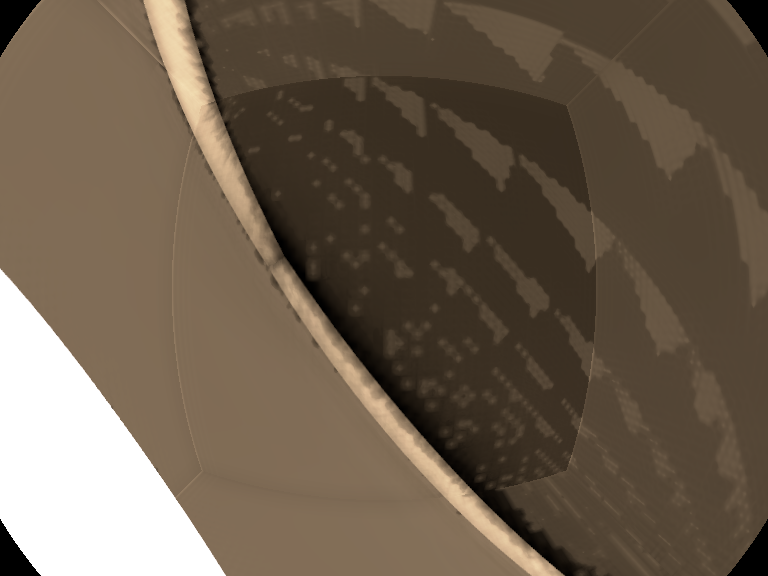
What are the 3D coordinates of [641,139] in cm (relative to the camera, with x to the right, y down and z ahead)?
(3.6, -2.1, 2.1)

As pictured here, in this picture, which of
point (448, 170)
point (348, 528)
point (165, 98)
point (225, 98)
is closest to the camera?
point (348, 528)

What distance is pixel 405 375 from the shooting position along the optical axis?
0.264m

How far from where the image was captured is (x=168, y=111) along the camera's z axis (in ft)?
0.341

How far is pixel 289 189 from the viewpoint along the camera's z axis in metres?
0.215

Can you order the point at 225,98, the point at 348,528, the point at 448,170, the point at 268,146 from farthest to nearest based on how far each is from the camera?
the point at 225,98
the point at 268,146
the point at 448,170
the point at 348,528

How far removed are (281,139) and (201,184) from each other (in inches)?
2.38

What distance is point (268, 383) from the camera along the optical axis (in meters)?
0.047

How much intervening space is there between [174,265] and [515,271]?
7.2 centimetres

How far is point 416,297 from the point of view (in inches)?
4.90

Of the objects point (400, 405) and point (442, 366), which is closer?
point (442, 366)

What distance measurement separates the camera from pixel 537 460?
10.9 centimetres

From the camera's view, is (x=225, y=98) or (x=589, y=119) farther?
(x=225, y=98)

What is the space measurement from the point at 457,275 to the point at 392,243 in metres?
0.037

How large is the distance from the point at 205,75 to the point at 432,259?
0.505 metres

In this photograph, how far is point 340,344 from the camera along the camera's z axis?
26.54 inches

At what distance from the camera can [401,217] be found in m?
0.093

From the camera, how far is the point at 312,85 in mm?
83

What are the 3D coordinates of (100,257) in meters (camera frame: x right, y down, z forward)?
(-0.025, -0.003, 0.014)

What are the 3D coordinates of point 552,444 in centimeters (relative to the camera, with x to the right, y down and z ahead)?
(7.4, 6.8, 8.8)

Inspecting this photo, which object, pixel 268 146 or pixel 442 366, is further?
pixel 268 146

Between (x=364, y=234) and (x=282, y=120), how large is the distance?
0.290 ft

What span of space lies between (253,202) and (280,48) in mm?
565
